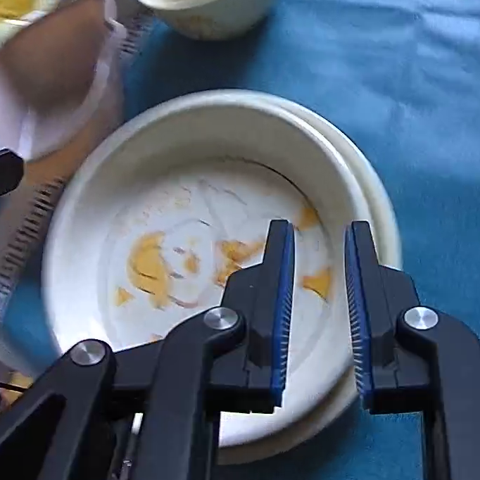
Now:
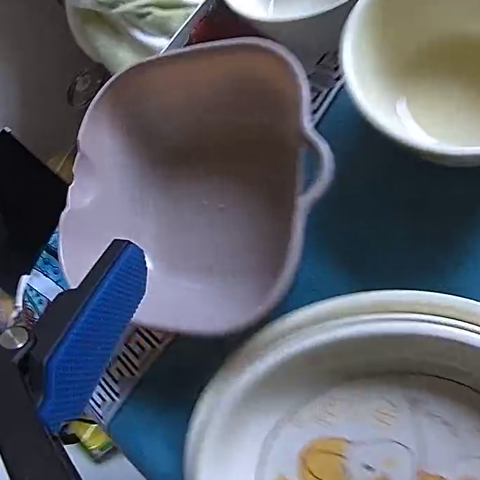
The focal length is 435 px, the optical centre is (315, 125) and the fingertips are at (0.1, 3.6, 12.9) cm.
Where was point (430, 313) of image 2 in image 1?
[195, 95]
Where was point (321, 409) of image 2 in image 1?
[139, 212]
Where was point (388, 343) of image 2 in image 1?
[168, 127]
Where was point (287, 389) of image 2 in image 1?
[112, 200]
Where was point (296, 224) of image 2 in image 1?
[97, 71]
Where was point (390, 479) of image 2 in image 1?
[198, 256]
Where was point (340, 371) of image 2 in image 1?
[146, 172]
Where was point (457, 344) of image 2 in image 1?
[214, 109]
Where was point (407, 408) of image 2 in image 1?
[199, 188]
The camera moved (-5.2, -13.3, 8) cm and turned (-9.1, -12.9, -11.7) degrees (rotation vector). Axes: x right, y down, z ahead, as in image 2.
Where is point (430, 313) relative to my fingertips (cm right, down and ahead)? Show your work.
Match in image 1: (195, 95)
Lens distortion: large, but it mostly cancels out here
With the camera's turn undone = (195, 95) rotated by (9.1, 12.9, 11.7) degrees = (309, 13)
Parallax in y = 13 - 313 = -300 px
Pixels from centre = 13 - 125 = -112 px
Depth = (focal length * move down - pixels from centre * move ahead) / parallax = (435 * (-13.3) - (-112) * 8) / (-300) = (-5785.5 - (-896)) / (-300) = -4889.5 / (-300) = 16.3 cm
Right of the camera: about 4.7 cm
Down from the camera: about 7.8 cm
From the fingertips = (right, down, depth) - fingertips = (4.7, 7.8, 16.3) - (0.1, 3.6, 12.9) = (4.6, 4.2, 3.4) cm
Would closing now pinch that exact spot? no
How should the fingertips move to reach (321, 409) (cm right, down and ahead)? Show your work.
Match in image 1: (139, 212)
Lens distortion: too large to triangulate
Depth by eye: about 16.7 cm
Right of the camera: about 0.3 cm
Down from the camera: about 12.9 cm
From the fingertips = (right, down, depth) - fingertips = (0.3, 12.9, 16.7) - (0.1, 3.6, 12.9) = (0.2, 9.3, 3.8) cm
Would closing now pinch that exact spot? no
